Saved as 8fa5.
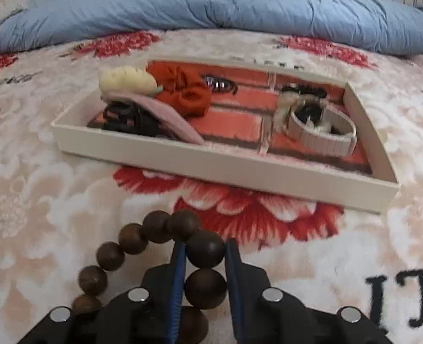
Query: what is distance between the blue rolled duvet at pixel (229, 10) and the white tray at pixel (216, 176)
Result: approximately 0.683 m
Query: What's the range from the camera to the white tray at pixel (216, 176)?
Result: approximately 0.214 m
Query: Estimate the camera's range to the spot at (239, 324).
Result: approximately 0.067 m
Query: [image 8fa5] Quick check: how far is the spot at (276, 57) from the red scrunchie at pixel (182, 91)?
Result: approximately 0.310 m
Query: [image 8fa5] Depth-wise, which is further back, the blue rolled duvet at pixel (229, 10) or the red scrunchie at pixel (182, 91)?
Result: the blue rolled duvet
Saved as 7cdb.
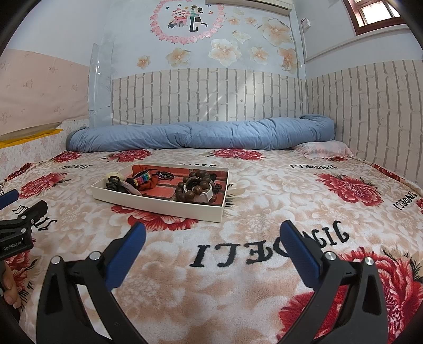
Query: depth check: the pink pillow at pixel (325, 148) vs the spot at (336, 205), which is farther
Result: the pink pillow at pixel (325, 148)
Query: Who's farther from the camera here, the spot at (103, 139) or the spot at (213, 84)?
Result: the spot at (213, 84)
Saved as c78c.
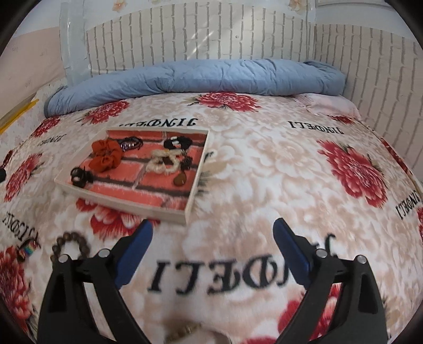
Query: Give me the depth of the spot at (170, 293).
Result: approximately 0.161 m
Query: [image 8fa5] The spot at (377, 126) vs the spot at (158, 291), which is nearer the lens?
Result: the spot at (158, 291)
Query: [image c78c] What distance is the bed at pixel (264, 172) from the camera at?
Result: approximately 0.321 m
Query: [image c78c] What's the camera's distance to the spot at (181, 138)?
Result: approximately 0.396 m
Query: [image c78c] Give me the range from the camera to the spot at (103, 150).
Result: approximately 0.325 m
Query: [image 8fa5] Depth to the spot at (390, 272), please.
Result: approximately 0.151 m
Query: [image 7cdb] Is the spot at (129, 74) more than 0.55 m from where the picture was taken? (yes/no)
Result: yes
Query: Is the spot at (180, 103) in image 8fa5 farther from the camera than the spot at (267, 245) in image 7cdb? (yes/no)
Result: yes
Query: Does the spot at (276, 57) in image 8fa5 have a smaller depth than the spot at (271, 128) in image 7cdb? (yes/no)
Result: yes
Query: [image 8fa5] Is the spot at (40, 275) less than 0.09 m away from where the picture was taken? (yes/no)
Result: no
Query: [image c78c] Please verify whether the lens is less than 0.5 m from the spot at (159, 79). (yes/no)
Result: no
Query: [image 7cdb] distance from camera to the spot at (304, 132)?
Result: approximately 0.886 m
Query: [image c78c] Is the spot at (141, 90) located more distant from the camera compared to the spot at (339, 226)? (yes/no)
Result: yes
